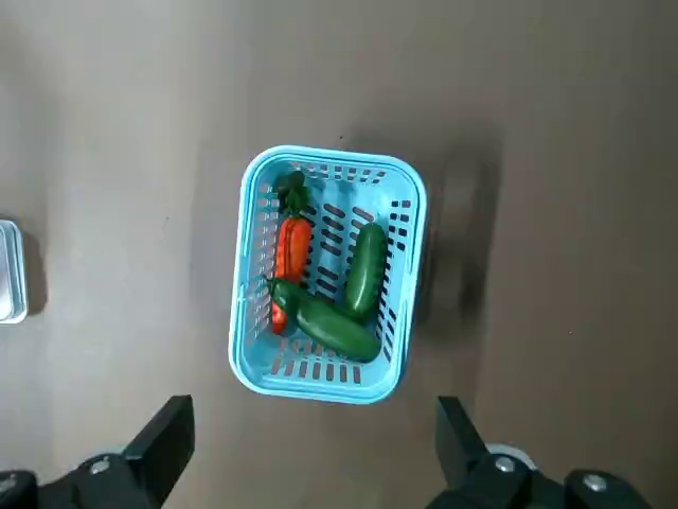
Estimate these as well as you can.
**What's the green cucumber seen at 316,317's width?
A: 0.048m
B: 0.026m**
A: 0.048m

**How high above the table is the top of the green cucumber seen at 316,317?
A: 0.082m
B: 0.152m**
A: 0.082m

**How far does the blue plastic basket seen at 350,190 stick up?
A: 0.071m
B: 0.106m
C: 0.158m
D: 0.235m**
C: 0.158m

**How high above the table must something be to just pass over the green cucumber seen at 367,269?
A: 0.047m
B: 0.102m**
A: 0.047m

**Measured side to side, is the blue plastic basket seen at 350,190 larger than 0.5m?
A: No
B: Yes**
A: No

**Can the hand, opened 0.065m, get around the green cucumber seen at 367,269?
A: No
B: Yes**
B: Yes

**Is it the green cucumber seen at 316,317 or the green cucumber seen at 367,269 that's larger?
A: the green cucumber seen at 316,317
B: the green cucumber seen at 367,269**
A: the green cucumber seen at 316,317

